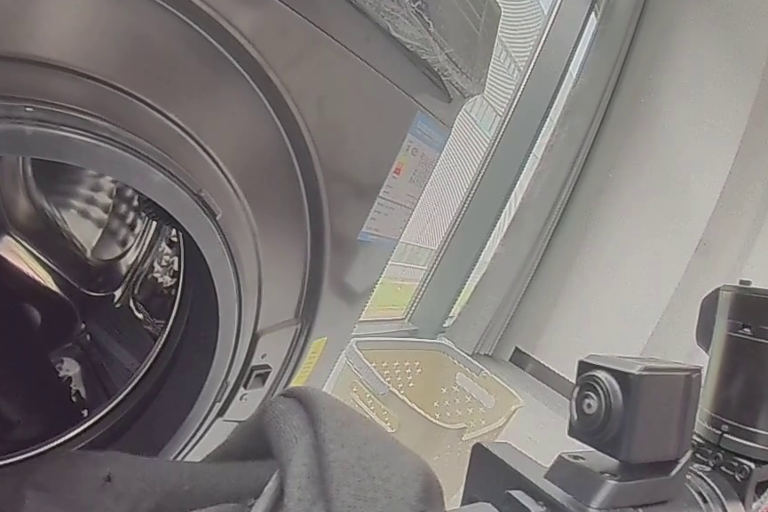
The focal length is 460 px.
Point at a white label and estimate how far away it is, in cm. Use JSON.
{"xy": [406, 181], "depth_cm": 37.9}
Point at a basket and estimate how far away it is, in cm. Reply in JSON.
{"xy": [454, 403], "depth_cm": 100.4}
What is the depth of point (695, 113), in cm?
183.3
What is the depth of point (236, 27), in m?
0.215
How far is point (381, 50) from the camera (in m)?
0.285
